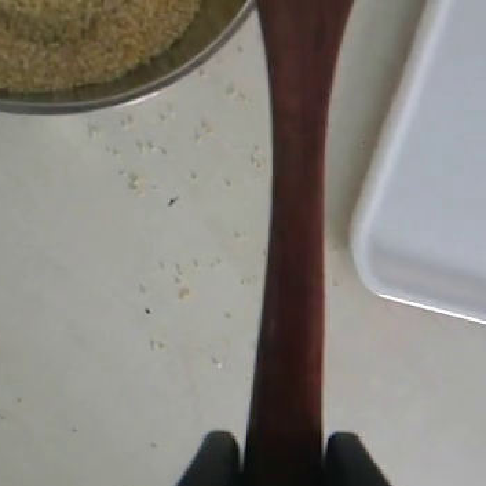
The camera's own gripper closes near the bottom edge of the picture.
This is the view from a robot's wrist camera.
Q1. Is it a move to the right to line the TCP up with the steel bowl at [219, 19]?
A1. no

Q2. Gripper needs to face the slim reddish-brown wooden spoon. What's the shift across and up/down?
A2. 3 millimetres to the right and 75 millimetres up

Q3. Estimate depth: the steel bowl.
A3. roughly 179 millimetres

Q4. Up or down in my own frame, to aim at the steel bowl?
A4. up

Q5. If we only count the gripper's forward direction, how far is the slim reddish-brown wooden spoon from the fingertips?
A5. roughly 12 millimetres

